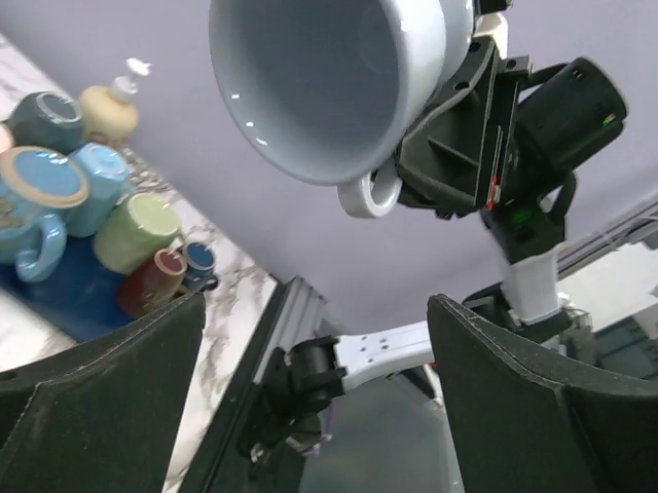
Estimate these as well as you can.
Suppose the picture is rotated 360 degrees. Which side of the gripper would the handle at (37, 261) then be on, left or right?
Left
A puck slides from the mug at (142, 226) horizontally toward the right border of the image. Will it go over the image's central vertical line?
Yes
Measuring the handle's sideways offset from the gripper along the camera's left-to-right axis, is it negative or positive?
Negative
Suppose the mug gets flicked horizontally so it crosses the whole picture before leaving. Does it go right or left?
Right
